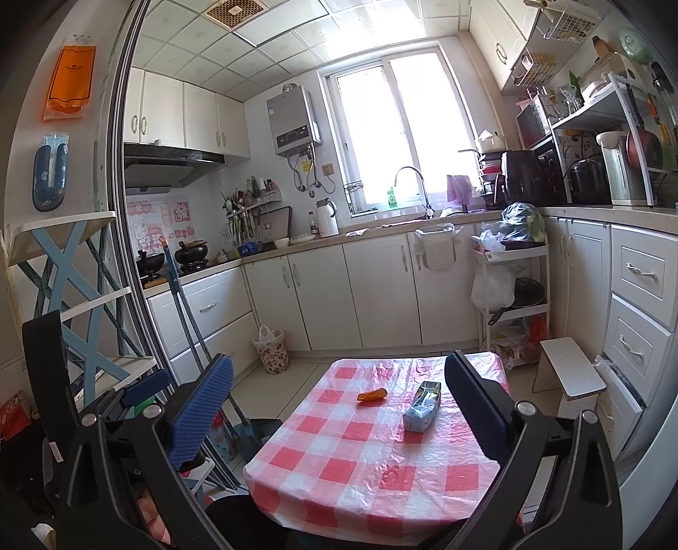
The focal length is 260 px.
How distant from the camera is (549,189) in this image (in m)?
0.96

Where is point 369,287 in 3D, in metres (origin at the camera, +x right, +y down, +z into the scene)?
(0.176, 0.025, 1.485)

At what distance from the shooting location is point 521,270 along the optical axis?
1.08m

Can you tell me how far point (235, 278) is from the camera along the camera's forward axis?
65.34 inches

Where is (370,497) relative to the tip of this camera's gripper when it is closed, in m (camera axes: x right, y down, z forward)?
(0.049, 0.305, 0.177)

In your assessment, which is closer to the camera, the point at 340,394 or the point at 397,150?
the point at 340,394

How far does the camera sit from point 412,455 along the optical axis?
1.255 feet

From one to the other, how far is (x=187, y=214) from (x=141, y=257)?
2.919 ft

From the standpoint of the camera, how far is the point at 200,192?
2003 mm

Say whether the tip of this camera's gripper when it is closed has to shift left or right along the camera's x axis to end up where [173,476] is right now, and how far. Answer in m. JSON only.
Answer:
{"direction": "left", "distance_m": 0.045}

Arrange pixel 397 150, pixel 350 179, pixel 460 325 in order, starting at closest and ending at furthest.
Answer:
1. pixel 460 325
2. pixel 397 150
3. pixel 350 179

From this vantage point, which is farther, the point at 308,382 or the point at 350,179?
the point at 350,179

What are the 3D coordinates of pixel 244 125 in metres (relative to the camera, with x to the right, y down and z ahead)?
(-0.881, -1.476, 1.996)

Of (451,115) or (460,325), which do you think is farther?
(451,115)

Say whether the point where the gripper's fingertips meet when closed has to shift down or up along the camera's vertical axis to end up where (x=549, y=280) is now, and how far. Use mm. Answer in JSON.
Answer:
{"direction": "up", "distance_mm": 49}

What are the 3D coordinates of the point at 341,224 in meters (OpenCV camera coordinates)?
(0.018, -0.449, 1.980)

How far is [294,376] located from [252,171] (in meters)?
1.75

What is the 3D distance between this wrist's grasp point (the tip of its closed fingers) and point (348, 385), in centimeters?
58.6

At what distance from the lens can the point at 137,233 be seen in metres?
1.41

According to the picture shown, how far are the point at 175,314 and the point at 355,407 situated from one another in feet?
3.55

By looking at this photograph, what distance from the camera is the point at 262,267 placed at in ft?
5.52

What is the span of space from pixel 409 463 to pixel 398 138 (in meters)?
2.04

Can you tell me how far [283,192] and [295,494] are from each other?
209.4 centimetres

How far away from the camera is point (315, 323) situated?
65.63 inches

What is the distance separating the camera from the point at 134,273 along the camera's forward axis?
1.850 feet

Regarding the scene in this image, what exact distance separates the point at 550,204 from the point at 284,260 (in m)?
1.60

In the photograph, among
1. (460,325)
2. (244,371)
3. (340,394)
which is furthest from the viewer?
(244,371)
